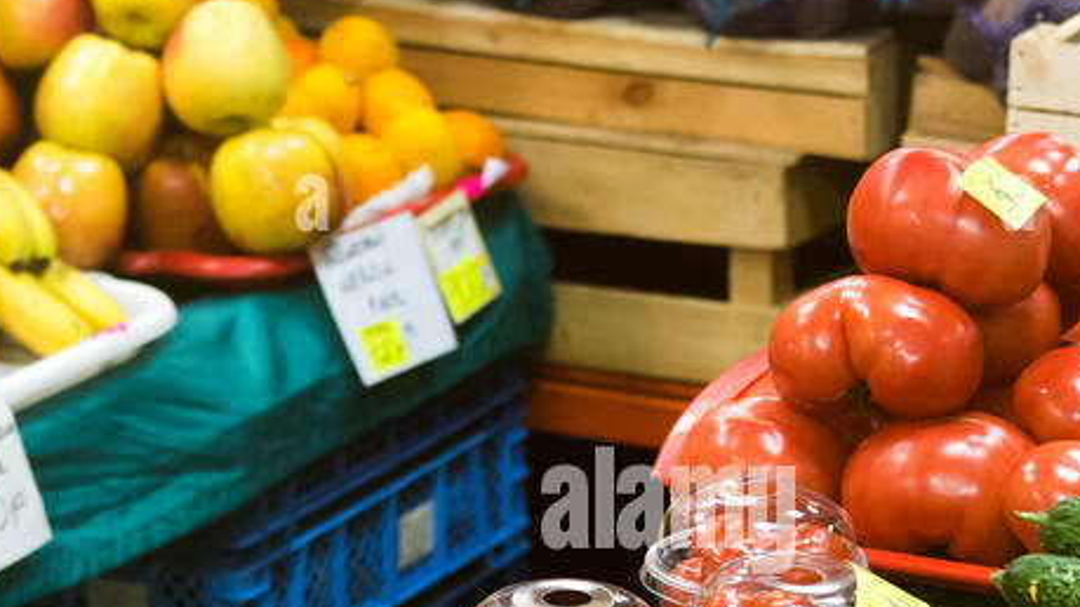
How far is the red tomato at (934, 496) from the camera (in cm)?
200.8
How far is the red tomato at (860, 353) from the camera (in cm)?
206.6
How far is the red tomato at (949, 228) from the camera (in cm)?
208.2
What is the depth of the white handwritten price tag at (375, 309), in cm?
360.5
